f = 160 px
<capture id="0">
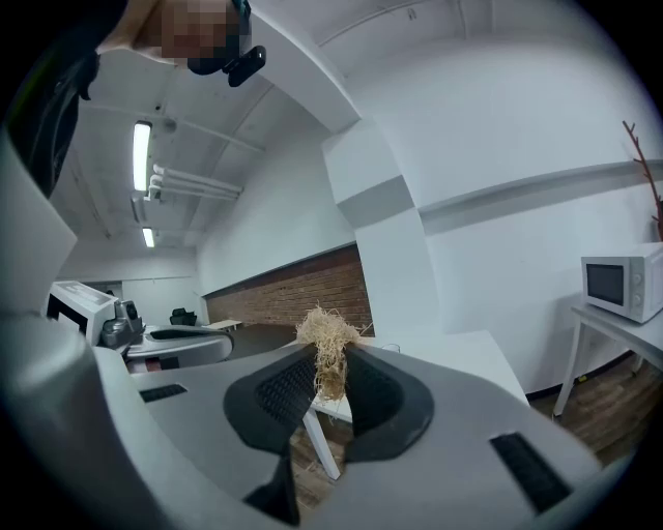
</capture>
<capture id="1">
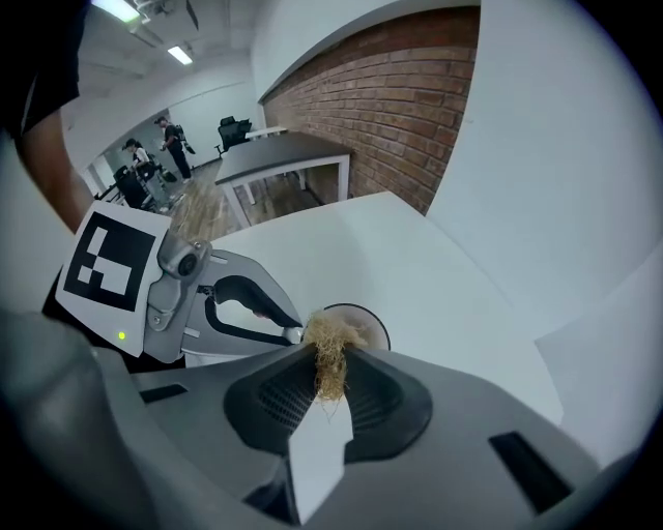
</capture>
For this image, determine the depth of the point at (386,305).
Its depth is about 0.25 m.
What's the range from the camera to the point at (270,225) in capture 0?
Approximately 1.59 m.
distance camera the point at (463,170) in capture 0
The point at (463,170) in capture 0 sits about 0.63 m away.
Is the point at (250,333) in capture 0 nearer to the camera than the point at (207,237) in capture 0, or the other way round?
It looks like the point at (250,333) in capture 0 is nearer.
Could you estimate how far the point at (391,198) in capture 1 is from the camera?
0.45 m, roughly.
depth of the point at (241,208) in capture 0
2.02 m, roughly.
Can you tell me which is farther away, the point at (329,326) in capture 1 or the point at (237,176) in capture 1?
I'd go with the point at (237,176) in capture 1.
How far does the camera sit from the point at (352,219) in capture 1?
The depth is 0.38 m.
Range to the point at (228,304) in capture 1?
That's 0.25 m.
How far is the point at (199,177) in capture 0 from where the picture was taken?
Maybe 1.62 m.
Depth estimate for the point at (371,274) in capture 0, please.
0.93 m.
